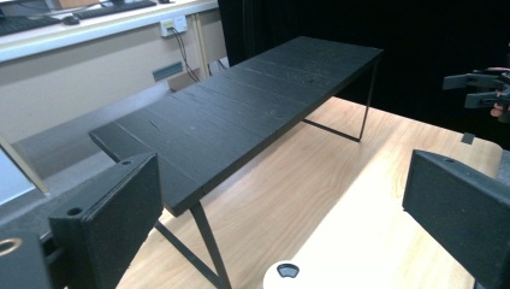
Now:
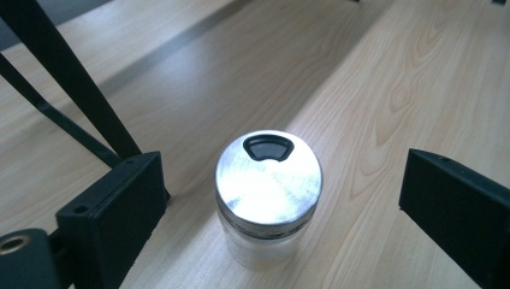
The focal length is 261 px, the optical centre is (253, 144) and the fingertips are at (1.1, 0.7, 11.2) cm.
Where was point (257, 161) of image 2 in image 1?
[282, 277]
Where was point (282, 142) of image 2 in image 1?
[295, 267]
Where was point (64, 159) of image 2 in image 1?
[168, 260]
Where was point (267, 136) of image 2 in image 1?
[288, 264]
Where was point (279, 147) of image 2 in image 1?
[293, 270]
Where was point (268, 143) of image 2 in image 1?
[288, 268]
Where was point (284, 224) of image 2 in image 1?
out of view
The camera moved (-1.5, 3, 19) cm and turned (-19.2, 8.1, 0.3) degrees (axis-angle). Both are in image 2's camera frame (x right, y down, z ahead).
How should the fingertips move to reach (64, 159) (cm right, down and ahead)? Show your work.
In image 1: (168, 260)
Lens distortion: small
With the camera's turn undone = (168, 260) rotated by (19.2, -8.1, -0.3) degrees = (135, 170)
Parallax in x = 135 − 64 = 71 px
Pixels from centre = 135 − 253 = -118 px
Depth = (focal length × move right − pixels from centre × move ahead) ÷ parallax = (261 × (-1.5) − (-118) × 19) ÷ 71 = (-391.5 − (-2242)) ÷ 71 = 1850.5 ÷ 71 = 26.1 cm
Right of the camera ≈ -19.1 cm
Down from the camera ≈ 1.5 cm
From the fingertips = (right, down, depth) − fingertips = (-19.1, 1.5, 26.1) − (1.1, 0.7, 11.2) = (-20.2, 0.8, 14.9) cm
Would closing now pinch that exact spot? no
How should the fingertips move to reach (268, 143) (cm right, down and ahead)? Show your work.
In image 1: (288, 268)
Lens distortion: small, but the shift is too small to rely on once the turn is undone
Depth by eye ≈ 16.0 cm
Right of the camera = (x − centre x) × depth ÷ focal length = (268 − 253) × 16.0 ÷ 261 = 0.9 cm
Down from the camera = (y − centre y) × depth ÷ focal length = (143 − 144) × 16.0 ÷ 261 = -0.1 cm
From the fingertips = (right, down, depth) − fingertips = (0.9, -0.1, 16.0) − (1.1, 0.7, 11.2) = (-0.2, -0.8, 4.8) cm
Would closing now pinch that exact spot? no
